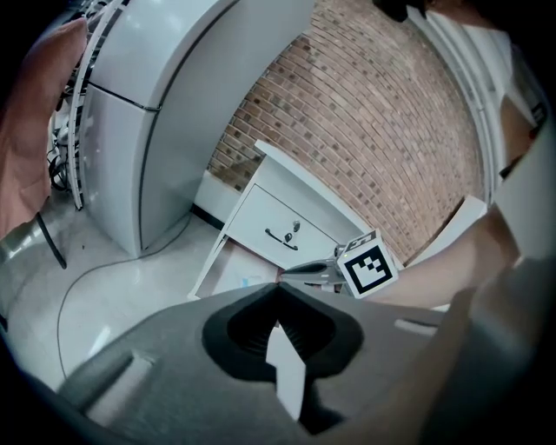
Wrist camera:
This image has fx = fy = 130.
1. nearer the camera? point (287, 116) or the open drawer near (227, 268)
The open drawer near (227, 268)
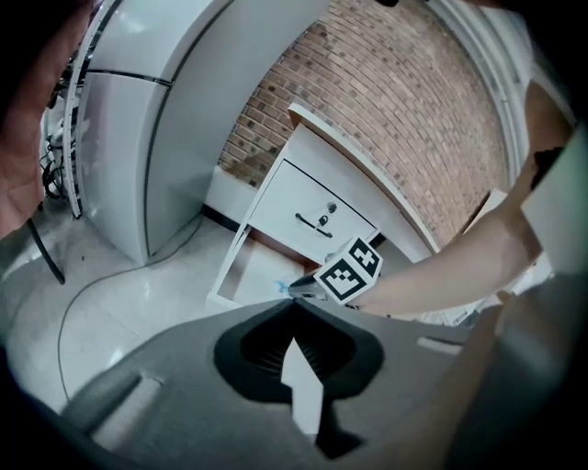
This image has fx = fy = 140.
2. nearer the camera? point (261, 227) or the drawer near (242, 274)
Point (261, 227)
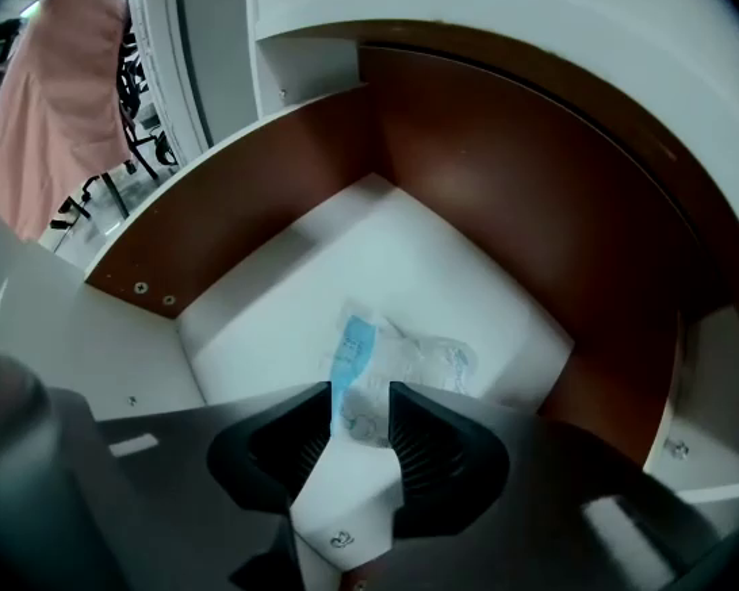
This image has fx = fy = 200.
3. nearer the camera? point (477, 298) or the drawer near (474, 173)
The drawer near (474, 173)
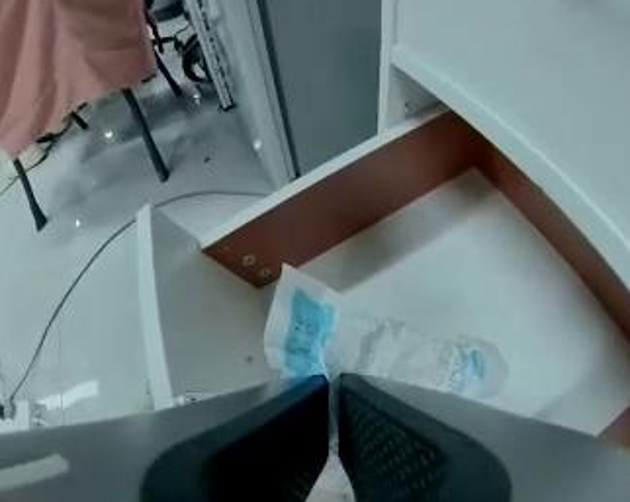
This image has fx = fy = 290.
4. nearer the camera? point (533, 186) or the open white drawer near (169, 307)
The open white drawer near (169, 307)
